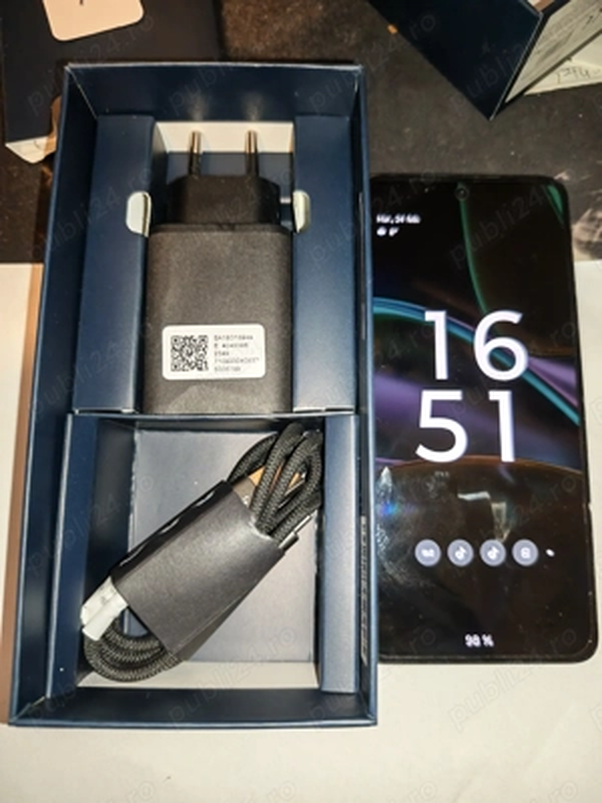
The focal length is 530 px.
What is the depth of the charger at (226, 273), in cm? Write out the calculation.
Opposite edges: (196, 131), (194, 413)
Real span across the view ≈ 8.6 cm
Apparent span = sqrt((196 - 194)^2 + (413 - 131)^2) = 282 px
Depth = focal length * real span / apparent span = 530 * 8.6 / 282 = 16.2 cm
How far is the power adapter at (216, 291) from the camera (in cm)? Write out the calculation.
Opposite edges: (196, 131), (194, 413)
Real span across the view ≈ 8.6 cm
Apparent span = sqrt((196 - 194)^2 + (413 - 131)^2) = 282 px
Depth = focal length * real span / apparent span = 530 * 8.6 / 282 = 16.2 cm
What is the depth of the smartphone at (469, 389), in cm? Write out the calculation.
Opposite edges: (478, 177), (488, 661)
Real span across the view ≈ 16.3 cm
Apparent span = sqrt((488 - 478)^2 + (661 - 177)^2) = 484 px
Depth = focal length * real span / apparent span = 530 * 16.3 / 484 = 17.8 cm
